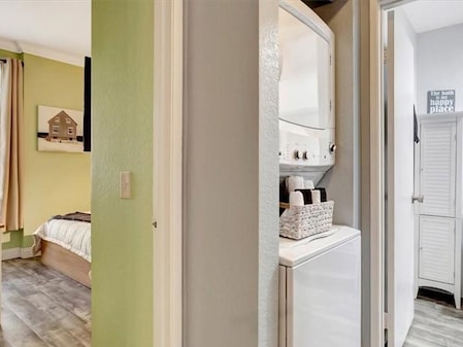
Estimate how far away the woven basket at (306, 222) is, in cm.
142.4
